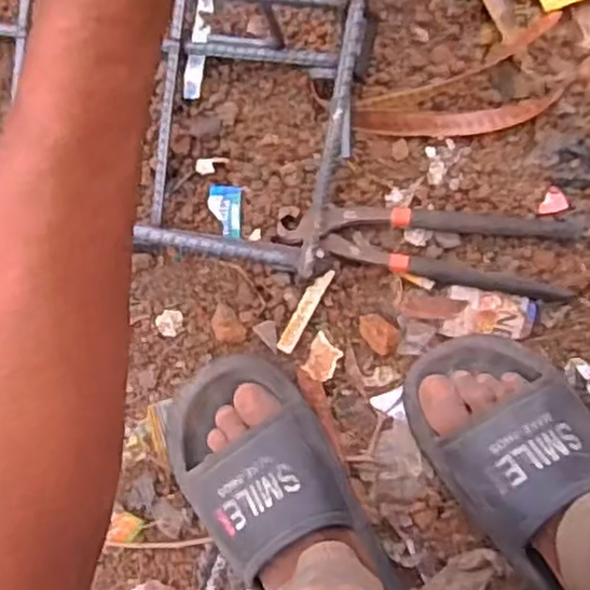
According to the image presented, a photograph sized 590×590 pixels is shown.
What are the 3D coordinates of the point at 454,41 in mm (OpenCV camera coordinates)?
(120, -189, 600)

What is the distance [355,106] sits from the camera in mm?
585

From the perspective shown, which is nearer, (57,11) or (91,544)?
(57,11)

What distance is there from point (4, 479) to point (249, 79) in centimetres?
43.3

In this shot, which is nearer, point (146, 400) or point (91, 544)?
point (91, 544)

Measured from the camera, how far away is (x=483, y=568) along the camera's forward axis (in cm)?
56.9

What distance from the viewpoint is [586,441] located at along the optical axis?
1.742 feet

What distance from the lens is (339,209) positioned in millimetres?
589

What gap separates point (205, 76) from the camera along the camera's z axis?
60.5 cm

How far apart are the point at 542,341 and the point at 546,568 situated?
168 millimetres

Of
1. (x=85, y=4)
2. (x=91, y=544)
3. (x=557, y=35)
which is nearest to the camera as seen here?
(x=85, y=4)

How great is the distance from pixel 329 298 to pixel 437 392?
0.11m

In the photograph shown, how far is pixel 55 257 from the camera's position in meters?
0.23

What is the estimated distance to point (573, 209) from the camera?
578 millimetres

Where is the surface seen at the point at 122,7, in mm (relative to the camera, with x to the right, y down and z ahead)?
(-48, -79, 219)

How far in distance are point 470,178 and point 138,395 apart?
30.7 cm

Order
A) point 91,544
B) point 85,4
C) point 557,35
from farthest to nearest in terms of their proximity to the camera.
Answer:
point 557,35 > point 91,544 > point 85,4

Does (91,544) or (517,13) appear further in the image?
(517,13)

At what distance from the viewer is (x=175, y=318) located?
1.977ft

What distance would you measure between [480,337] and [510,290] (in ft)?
0.13

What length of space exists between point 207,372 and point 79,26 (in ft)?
1.23

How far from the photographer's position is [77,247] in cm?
23.6

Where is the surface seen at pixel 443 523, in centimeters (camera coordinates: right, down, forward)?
(11.8, 18.1, 58.8)
